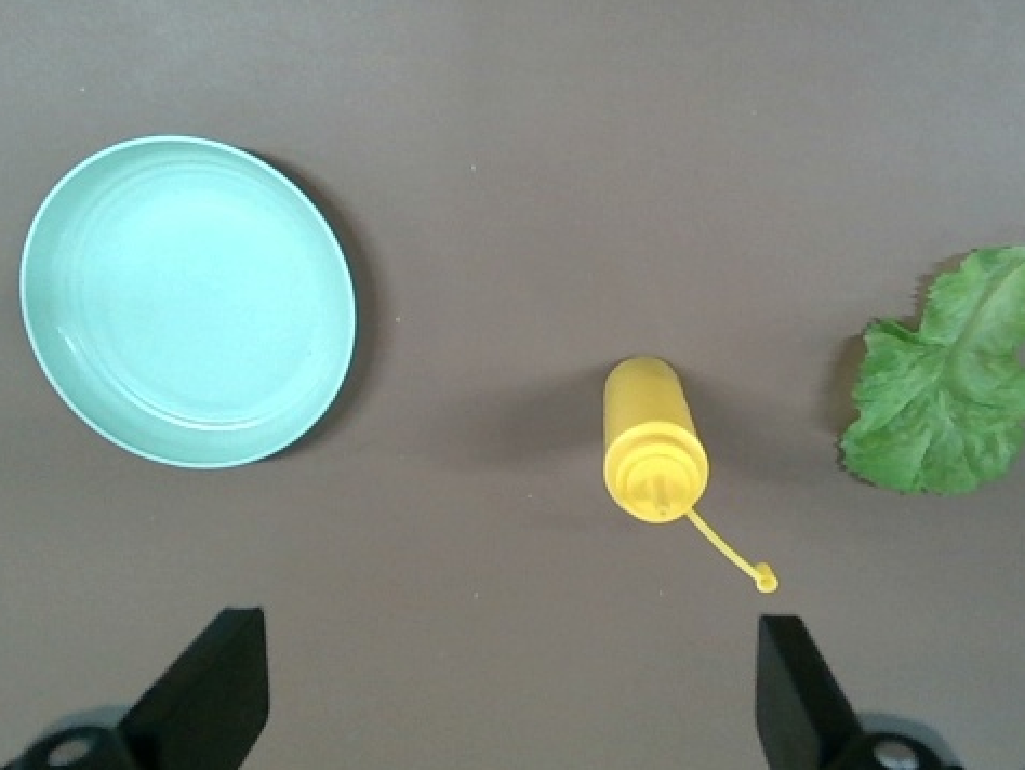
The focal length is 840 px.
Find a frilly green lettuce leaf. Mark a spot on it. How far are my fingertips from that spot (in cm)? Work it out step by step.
Where the fingertips would meet: at (519, 633), depth ≈ 16.4 cm
Frilly green lettuce leaf: at (950, 381), depth ≈ 49.9 cm
Ahead = object depth - fingertip depth = 49.9 - 16.4 = 33.5 cm
Right of the fingertips ≈ 23.6 cm
Down from the fingertips ≈ -2.8 cm
Distance = sqrt(ahead^2 + right^2 + down^2) = sqrt(33.5^2 + 23.6^2 + (-2.8)^2) = 41.1 cm
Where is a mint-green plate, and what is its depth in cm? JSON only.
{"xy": [187, 299], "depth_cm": 50.7}
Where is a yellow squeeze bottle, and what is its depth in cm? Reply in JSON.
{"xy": [651, 437], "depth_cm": 37.8}
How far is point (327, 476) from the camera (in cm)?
53.6
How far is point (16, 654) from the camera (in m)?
0.57
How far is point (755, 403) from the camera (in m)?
0.52
